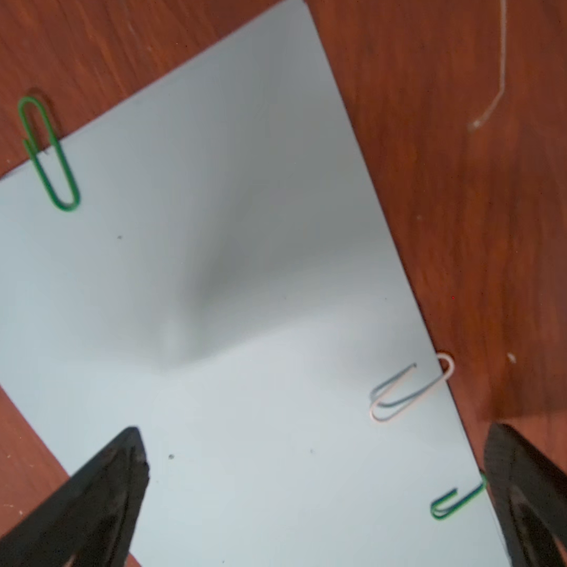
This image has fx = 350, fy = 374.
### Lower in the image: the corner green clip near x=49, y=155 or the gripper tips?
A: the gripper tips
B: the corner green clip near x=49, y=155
A

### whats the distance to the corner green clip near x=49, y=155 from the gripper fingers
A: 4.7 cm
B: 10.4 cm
B

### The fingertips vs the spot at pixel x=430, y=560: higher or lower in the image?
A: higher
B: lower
A

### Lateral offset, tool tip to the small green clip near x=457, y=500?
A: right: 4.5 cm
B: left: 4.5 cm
A

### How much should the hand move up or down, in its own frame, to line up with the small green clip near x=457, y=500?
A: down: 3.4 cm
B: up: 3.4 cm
A

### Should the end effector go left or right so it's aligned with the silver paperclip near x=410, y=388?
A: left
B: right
B

